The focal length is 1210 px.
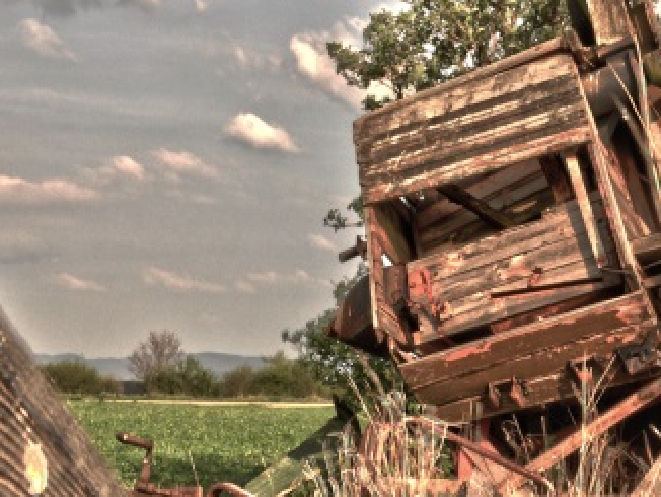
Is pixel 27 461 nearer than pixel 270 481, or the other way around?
pixel 27 461

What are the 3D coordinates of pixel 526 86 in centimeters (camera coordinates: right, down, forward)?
(129, -107, 787)

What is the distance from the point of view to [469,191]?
904 centimetres

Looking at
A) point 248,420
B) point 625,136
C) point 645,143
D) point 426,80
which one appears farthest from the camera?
point 248,420

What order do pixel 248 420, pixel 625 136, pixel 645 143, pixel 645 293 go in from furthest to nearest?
pixel 248 420, pixel 625 136, pixel 645 293, pixel 645 143

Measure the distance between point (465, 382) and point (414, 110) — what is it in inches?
73.4

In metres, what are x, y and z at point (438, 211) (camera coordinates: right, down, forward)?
(0.82, -0.27, 9.08)

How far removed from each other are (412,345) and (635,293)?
1660 millimetres

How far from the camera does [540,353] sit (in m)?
7.66

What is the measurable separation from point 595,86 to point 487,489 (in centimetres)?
452

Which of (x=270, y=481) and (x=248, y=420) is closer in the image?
(x=270, y=481)

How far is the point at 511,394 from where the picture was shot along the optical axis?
7.82 meters

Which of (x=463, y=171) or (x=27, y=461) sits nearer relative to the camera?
(x=27, y=461)

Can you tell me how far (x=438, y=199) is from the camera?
9155 millimetres

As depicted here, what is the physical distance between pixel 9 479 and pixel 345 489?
4023 millimetres

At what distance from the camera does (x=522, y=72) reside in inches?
312

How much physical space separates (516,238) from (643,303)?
966mm

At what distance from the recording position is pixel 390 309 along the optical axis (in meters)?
8.35

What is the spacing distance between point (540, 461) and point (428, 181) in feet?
6.51

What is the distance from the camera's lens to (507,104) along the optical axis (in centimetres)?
790

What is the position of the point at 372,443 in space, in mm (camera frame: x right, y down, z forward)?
(215, 980, 6191)

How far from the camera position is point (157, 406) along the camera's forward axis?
127ft

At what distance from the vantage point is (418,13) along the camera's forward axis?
14.0 m
